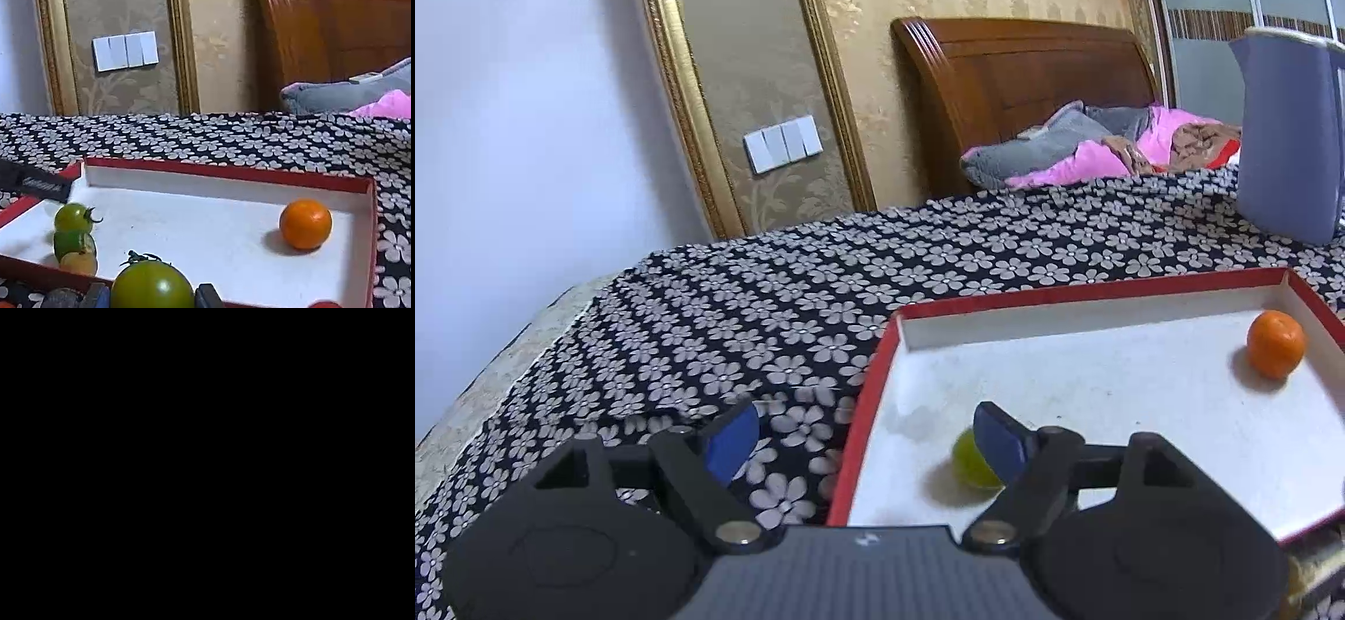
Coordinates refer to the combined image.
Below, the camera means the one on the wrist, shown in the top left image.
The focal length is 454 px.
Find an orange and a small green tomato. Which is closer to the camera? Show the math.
Orange: at (305, 224), depth ~ 33.6 cm
Small green tomato: at (73, 217), depth ~ 37.3 cm
Depths: 33.6 < 37.3
Answer: orange
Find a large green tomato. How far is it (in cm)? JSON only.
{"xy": [153, 307], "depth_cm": 12.7}
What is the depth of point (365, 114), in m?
1.00
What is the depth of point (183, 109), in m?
1.27
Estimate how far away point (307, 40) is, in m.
1.26
